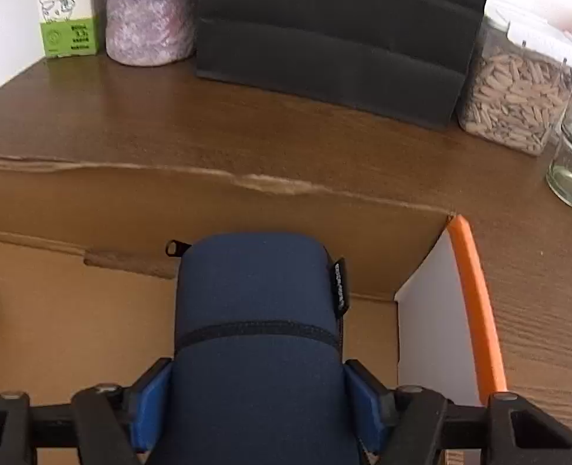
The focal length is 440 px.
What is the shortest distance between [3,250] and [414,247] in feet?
0.79

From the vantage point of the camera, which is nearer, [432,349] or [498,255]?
[432,349]

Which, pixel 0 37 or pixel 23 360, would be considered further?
pixel 0 37

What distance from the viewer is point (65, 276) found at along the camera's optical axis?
0.23 meters

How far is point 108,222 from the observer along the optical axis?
0.22m

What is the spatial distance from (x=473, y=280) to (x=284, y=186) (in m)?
0.09

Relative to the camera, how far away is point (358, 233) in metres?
0.21

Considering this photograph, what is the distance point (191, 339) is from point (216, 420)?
0.03 m

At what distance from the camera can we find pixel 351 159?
343mm

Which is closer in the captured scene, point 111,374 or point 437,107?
point 111,374

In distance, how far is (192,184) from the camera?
0.20 metres

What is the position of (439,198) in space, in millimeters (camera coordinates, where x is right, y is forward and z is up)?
(118, 322, 27)

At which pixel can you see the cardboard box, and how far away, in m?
[118, 193], 0.204 m

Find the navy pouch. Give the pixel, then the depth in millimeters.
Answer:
(256,340), 127 millimeters

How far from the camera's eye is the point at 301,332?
13.1 cm

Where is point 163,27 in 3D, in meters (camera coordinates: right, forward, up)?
(-0.126, 0.414, 0.219)

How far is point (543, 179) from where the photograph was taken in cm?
36.5

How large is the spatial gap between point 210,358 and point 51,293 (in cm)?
14.4

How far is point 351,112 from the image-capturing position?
15.68 inches
